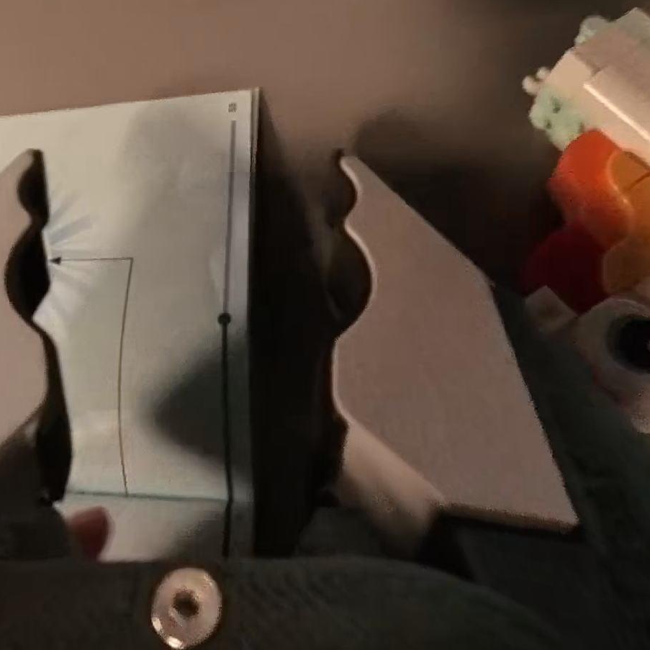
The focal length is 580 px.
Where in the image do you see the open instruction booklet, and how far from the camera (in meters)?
(153, 194), 0.161 meters

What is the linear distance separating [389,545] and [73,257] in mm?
114

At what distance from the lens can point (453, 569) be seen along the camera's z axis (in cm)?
7.3

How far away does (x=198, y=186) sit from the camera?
0.162 m

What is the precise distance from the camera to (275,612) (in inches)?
2.20

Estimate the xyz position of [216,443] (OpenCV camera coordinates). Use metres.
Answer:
(-0.028, 0.028, 0.148)

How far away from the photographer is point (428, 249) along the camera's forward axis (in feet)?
0.345

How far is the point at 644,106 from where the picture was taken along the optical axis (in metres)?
0.138

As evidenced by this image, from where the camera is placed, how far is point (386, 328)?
0.089 metres

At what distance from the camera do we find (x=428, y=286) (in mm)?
98

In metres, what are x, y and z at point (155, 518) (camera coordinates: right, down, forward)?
(-0.042, 0.045, 0.145)

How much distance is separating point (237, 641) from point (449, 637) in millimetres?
18

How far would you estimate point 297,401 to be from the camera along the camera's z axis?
15.6 cm
